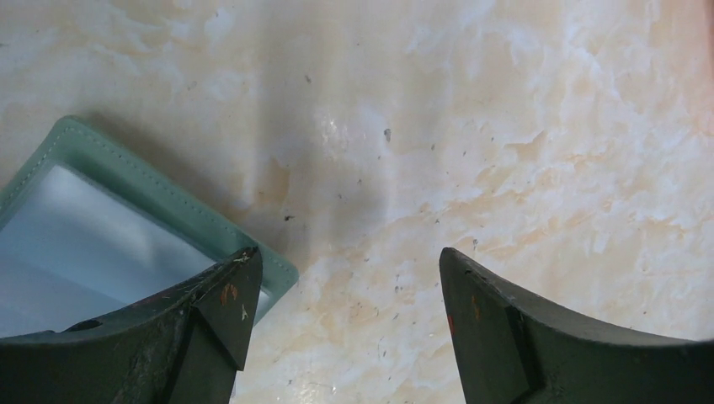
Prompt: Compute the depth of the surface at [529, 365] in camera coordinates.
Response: roughly 0.073 meters

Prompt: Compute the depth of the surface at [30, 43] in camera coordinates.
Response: roughly 0.119 meters

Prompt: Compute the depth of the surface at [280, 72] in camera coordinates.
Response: roughly 0.148 meters

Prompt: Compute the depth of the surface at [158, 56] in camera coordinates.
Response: roughly 0.132 meters

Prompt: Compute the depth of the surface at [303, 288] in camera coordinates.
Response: roughly 0.178 meters

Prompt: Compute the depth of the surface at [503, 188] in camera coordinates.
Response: roughly 0.203 meters

